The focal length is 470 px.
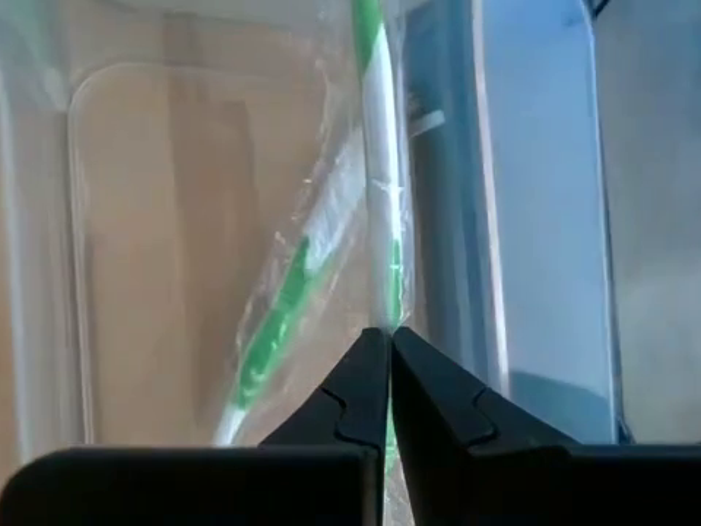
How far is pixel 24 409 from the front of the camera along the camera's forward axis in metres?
0.136

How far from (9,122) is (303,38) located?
9.9 centimetres

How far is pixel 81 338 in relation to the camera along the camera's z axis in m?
0.143

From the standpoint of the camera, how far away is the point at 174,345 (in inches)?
6.05

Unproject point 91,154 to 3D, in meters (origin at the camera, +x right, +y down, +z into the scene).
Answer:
(-0.080, -0.034, 0.144)

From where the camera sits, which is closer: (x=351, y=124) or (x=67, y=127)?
(x=67, y=127)

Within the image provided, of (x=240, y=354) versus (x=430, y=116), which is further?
(x=430, y=116)

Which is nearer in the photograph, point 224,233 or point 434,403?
point 434,403

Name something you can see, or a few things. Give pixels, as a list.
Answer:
- green-and-white toothbrush (376, 189)

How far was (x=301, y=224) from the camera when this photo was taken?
0.564 feet

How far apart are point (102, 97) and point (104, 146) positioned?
0.051 ft

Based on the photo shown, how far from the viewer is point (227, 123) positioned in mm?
162

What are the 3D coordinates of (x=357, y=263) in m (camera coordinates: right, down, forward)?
(0.002, 0.000, 0.178)

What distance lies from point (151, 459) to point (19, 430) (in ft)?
0.442

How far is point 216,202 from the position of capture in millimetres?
161

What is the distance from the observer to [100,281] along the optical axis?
145 mm

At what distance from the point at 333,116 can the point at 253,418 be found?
114 millimetres

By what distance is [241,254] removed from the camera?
0.538ft
